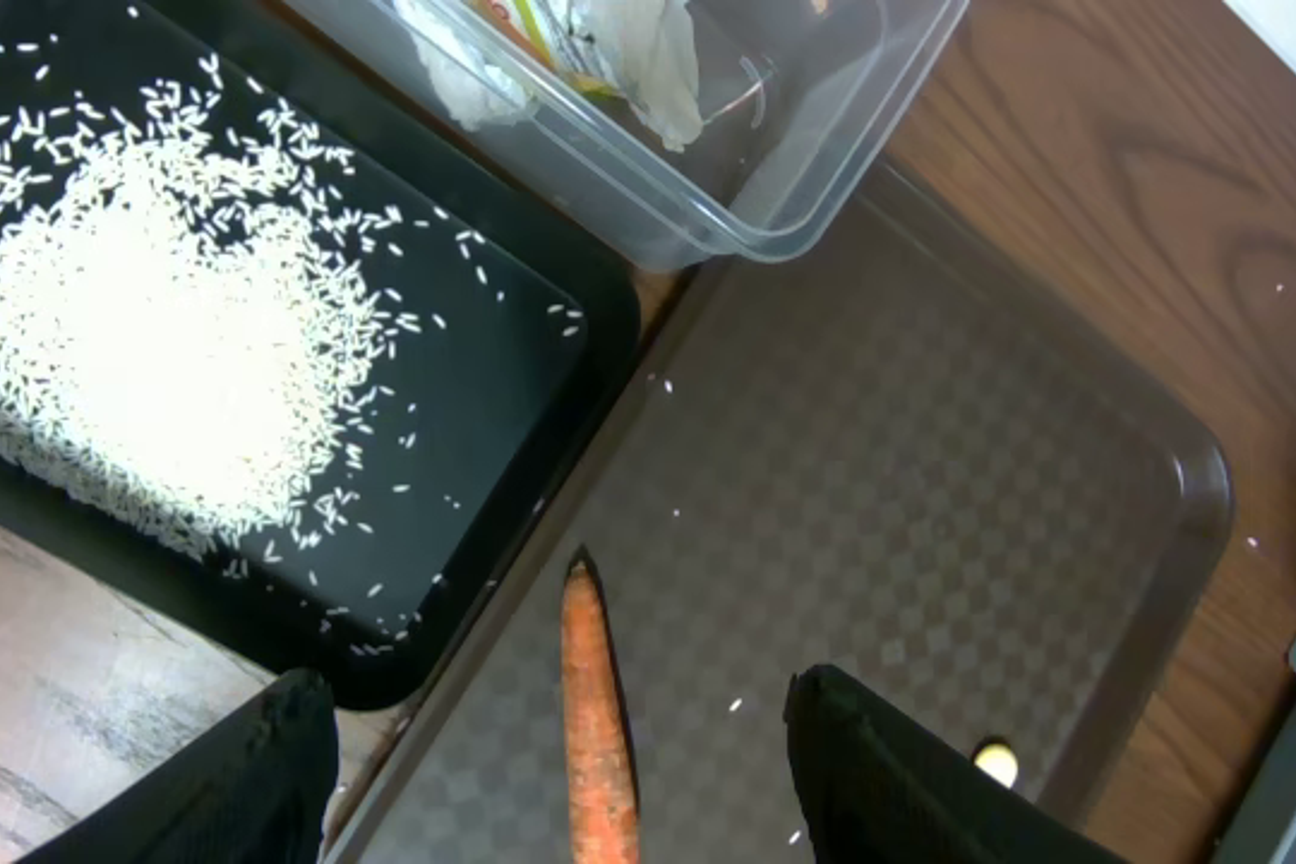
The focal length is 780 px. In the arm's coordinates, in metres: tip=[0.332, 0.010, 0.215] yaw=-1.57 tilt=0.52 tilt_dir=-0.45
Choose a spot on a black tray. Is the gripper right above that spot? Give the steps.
Black tray: at (519, 385)
Going straight down, the gripper lands at: (418, 521)
Error right in the image ≈ 0.041 m
Error up in the image ≈ 0.056 m
Image right, in the arm's axes = (cos(yaw), sin(yaw)) = (cos(-1.57), sin(-1.57)) = (0.001, -1.000)
Image up, in the arm's axes = (-sin(yaw), cos(yaw)) = (1.000, 0.001)
Move = error right × image right + error up × image up = 0.041 × (0.001, -1.000) + 0.056 × (1.000, 0.001) = (0.056, -0.041) m
Target = tip + move = (0.332, 0.010) + (0.056, -0.041) = (0.388, -0.031) m
Length of the move = √(0.056² + (-0.041)²) = 0.069 m
Lined up (within 0.02 m)? 0.069 ≥ 0.02, so no
